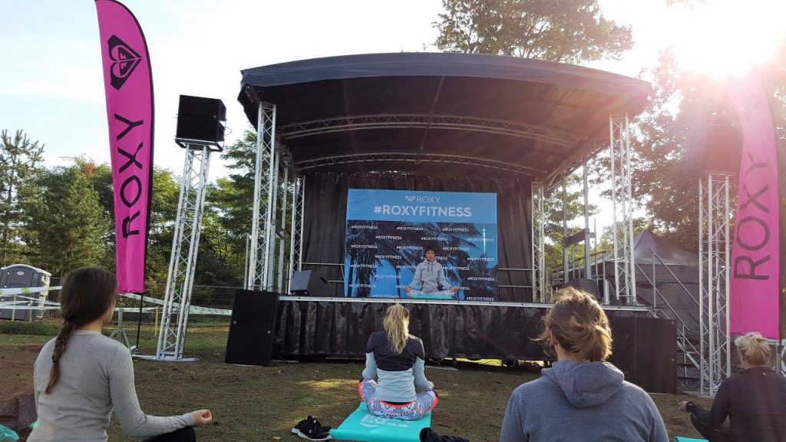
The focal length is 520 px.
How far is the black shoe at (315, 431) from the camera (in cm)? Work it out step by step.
Opposite edges: (295, 427), (330, 439)
Actual size across the line of sight: about 30.9 cm
Apparent size = sqrt((330 - 295)^2 + (439 - 427)^2) = 37 px
Depth = focal length * actual size / apparent size = 520 * 30.9 / 37 = 434.3 cm
